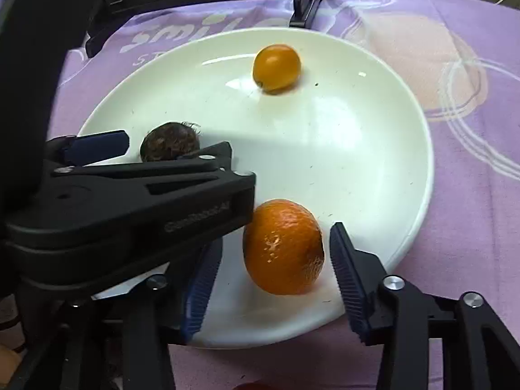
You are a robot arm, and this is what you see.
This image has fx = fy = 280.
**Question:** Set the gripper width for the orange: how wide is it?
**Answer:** The orange: about 34 millimetres.

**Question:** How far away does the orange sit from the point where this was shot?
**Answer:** It's 108 millimetres away.

